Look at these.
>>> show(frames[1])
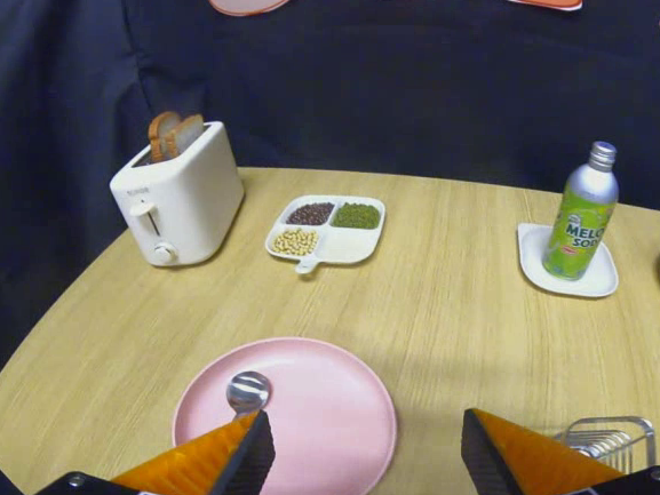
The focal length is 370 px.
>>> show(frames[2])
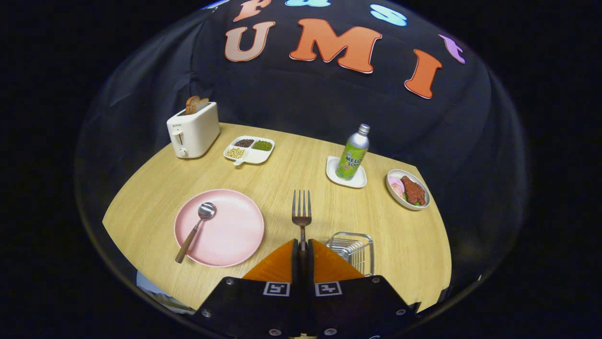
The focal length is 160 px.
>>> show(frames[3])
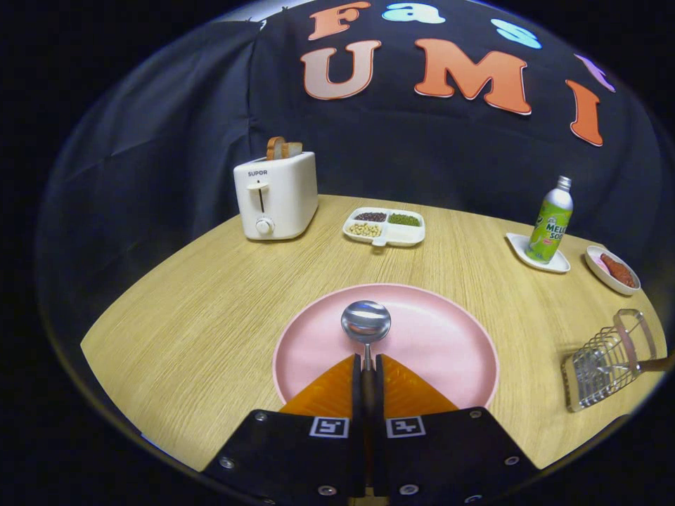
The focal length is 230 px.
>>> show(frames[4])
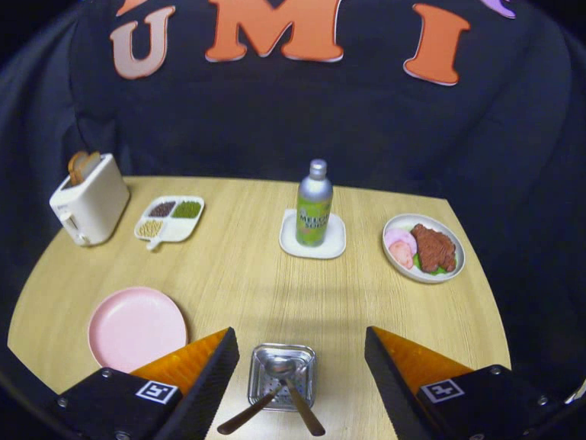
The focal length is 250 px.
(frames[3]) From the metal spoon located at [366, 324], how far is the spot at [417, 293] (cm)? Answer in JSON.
{"result_cm": 9.9}
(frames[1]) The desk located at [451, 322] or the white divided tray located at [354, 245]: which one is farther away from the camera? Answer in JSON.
{"result": "white divided tray"}
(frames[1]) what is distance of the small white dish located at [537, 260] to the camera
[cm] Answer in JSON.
{"result_cm": 43.2}
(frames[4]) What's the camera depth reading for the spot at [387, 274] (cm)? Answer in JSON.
{"result_cm": 44.9}
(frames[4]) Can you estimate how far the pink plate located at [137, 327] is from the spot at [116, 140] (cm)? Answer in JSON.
{"result_cm": 78.1}
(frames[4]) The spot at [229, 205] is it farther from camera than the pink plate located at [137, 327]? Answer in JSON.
{"result": true}
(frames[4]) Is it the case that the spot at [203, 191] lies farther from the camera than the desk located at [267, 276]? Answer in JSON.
{"result": true}
